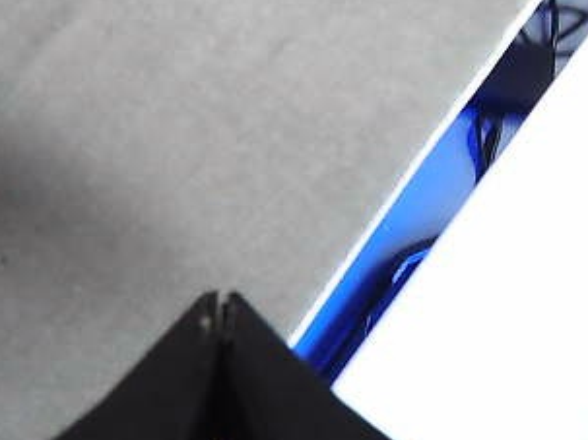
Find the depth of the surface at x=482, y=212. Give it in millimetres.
398
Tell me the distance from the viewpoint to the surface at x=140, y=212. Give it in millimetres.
389
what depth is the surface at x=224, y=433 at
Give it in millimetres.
119
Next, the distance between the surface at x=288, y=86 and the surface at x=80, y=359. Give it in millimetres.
154
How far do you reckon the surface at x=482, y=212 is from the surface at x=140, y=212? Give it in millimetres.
151
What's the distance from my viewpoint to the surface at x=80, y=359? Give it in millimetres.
372
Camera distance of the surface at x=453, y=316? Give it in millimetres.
386
